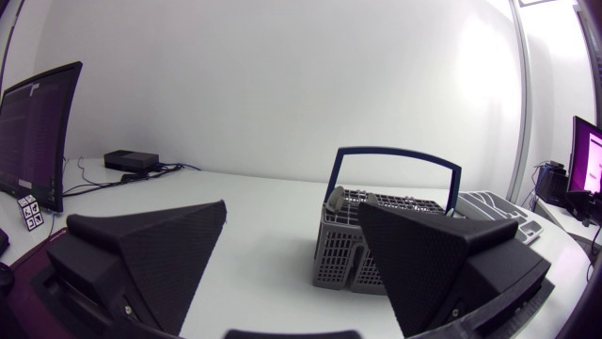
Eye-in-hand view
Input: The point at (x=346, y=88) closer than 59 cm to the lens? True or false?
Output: False.
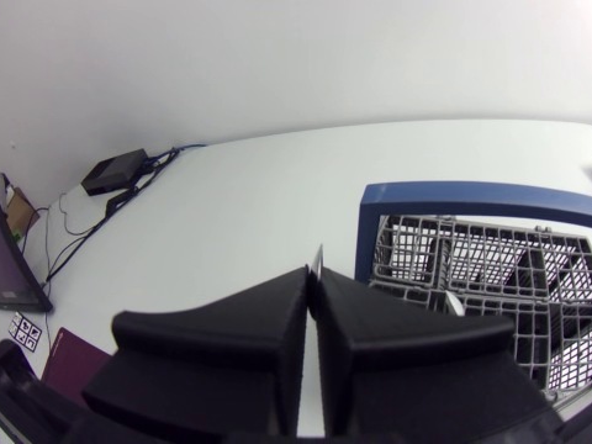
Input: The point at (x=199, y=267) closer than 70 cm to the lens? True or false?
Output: True.
